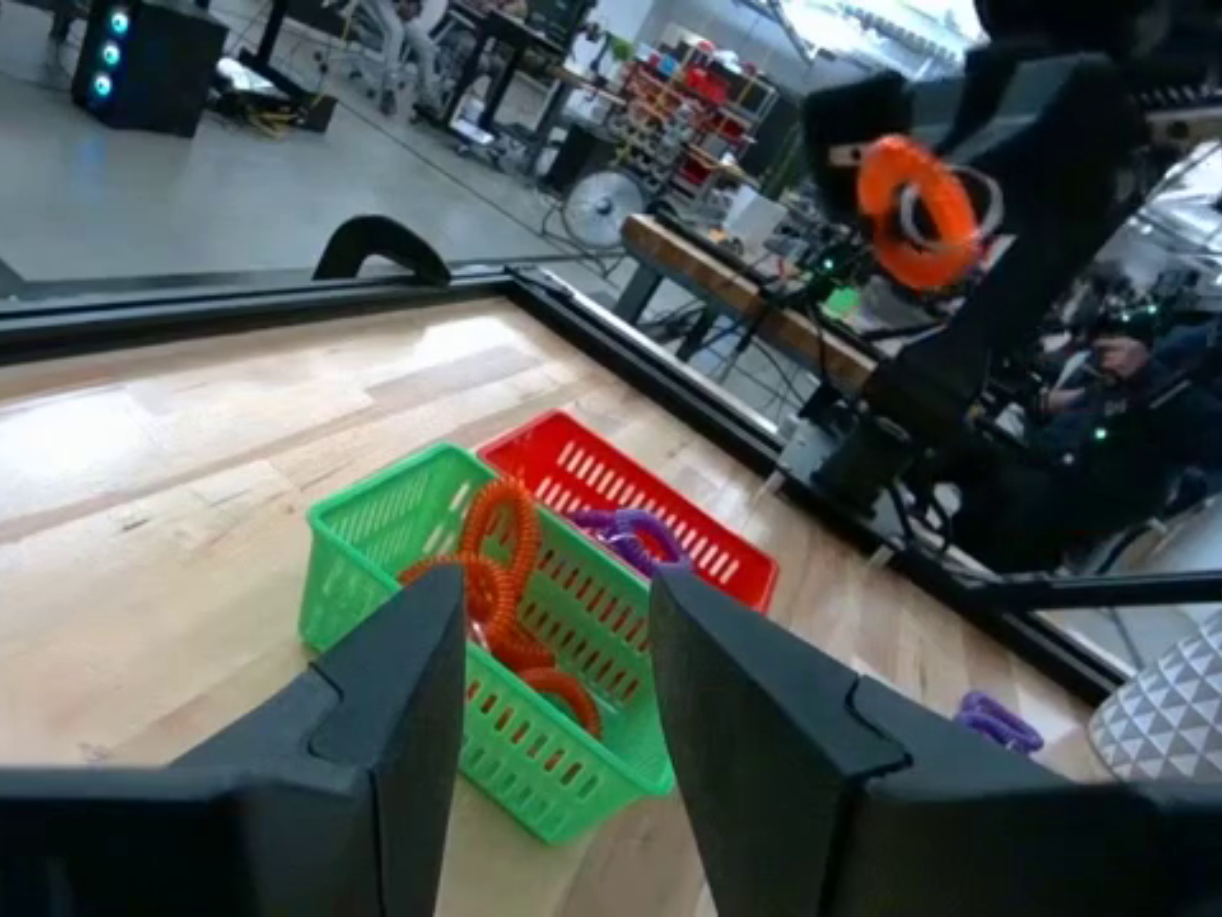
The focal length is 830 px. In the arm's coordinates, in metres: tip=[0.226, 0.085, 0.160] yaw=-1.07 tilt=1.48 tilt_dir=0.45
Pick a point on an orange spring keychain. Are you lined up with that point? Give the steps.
Orange spring keychain: pixel (897, 164)
Going straight down, the gripper lands: below the image
Error right in the image ≈ 0.089 m
Error up in the image ≈ 0.193 m
Image right, in the arm's axes = (cos(yaw), sin(yaw)) = (cos(-1.07), sin(-1.07)) = (0.480, -0.877)
Image up, in the arm's axes = (-sin(yaw), cos(yaw)) = (0.877, 0.480)
Move = error right * image right + error up * image up = 0.089 * (0.480, -0.877) + 0.193 * (0.877, 0.480) = (0.212, 0.015) m
Goal = tip + move = (0.226, 0.085) + (0.212, 0.015) = (0.438, 0.100) m
Distance to move = sqrt(0.212^2 + 0.015^2) = 0.213 m
Lined up (within 0.02 m)? 0.213 >= 0.02, so no
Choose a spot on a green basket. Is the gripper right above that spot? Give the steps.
Green basket: pixel (563, 778)
Going straight down, the gripper lands: below the image
Error right in the image ≈ 0.075 m
Error up in the image ≈ 0.108 m
Image right, in the arm's axes = (cos(yaw), sin(yaw)) = (cos(-1.07), sin(-1.07)) = (0.480, -0.877)
Image up, in the arm's axes = (-sin(yaw), cos(yaw)) = (0.877, 0.480)
Move = error right * image right + error up * image up = 0.075 * (0.480, -0.877) + 0.108 * (0.877, 0.480) = (0.131, -0.014) m
Goal = tip + move = (0.226, 0.085) + (0.131, -0.014) = (0.357, 0.071) m
Distance to move = sqrt(0.131^2 + (-0.014)^2) = 0.132 m
Lined up (within 0.02 m)? 0.132 >= 0.02, so no
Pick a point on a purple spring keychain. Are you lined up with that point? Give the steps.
Purple spring keychain: pixel (622, 526)
Going straight down, the gripper lands: below the image
Error right in the image ≈ 0.110 m
Error up in the image ≈ 0.269 m
Image right, in the arm's axes = (cos(yaw), sin(yaw)) = (cos(-1.07), sin(-1.07)) = (0.480, -0.877)
Image up, in the arm's axes = (-sin(yaw), cos(yaw)) = (0.877, 0.480)
Move = error right * image right + error up * image up = 0.110 * (0.480, -0.877) + 0.269 * (0.877, 0.480) = (0.289, 0.033) m
Goal = tip + move = (0.226, 0.085) + (0.289, 0.033) = (0.515, 0.118) m
Distance to move = sqrt(0.289^2 + 0.033^2) = 0.291 m
Lined up (within 0.02 m)? 0.291 >= 0.02, so no
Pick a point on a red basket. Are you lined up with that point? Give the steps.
Red basket: pixel (581, 475)
Going straight down, the gripper lands: below the image
Error right in the image ≈ 0.094 m
Error up in the image ≈ 0.325 m
Image right, in the arm's axes = (cos(yaw), sin(yaw)) = (cos(-1.07), sin(-1.07)) = (0.480, -0.877)
Image up, in the arm's axes = (-sin(yaw), cos(yaw)) = (0.877, 0.480)
Move = error right * image right + error up * image up = 0.094 * (0.480, -0.877) + 0.325 * (0.877, 0.480) = (0.330, 0.074) m
Goal = tip + move = (0.226, 0.085) + (0.330, 0.074) = (0.556, 0.159) m
Distance to move = sqrt(0.330^2 + 0.074^2) = 0.338 m
Lined up (within 0.02 m)? 0.338 >= 0.02, so no
